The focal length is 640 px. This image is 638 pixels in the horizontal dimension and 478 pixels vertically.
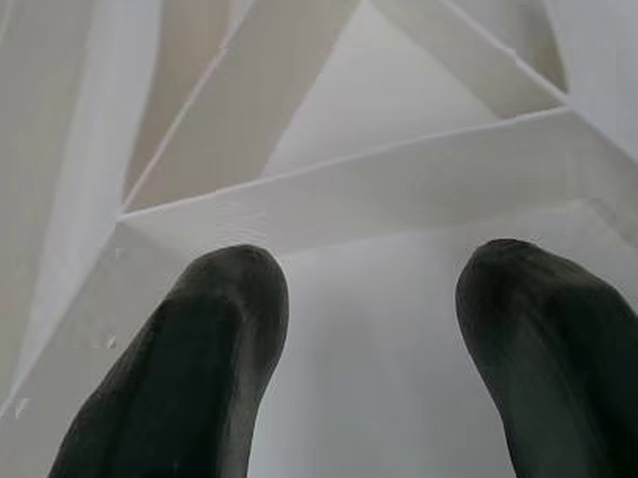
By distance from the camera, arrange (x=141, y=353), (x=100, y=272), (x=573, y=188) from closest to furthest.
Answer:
(x=141, y=353) < (x=573, y=188) < (x=100, y=272)

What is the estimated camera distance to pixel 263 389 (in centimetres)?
8.9

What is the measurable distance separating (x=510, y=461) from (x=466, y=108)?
0.079 meters

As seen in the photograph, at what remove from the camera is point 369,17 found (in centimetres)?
17.4

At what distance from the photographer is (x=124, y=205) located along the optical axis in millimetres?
167

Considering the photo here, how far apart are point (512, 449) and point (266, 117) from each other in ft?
0.369

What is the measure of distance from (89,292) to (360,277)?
7.2 cm

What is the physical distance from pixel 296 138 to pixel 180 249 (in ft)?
0.137

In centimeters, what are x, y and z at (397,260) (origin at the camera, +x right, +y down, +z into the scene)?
(1.6, 0.4, 13.2)

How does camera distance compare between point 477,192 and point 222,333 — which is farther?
point 477,192

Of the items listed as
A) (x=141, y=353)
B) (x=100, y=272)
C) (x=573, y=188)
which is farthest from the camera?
(x=100, y=272)

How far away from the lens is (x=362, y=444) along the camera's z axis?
104 mm

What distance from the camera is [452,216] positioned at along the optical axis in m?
0.134

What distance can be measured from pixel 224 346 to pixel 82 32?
0.192m

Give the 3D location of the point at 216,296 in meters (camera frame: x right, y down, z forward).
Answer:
(-0.013, 0.007, 0.078)

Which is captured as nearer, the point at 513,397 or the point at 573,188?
the point at 513,397

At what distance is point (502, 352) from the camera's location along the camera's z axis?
0.086 m

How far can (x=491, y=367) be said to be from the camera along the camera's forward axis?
8.9 cm

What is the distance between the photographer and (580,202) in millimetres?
127

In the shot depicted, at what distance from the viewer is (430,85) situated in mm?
152

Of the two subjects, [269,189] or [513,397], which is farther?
[269,189]

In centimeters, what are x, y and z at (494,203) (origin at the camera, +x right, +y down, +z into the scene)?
(3.6, -0.7, 13.1)
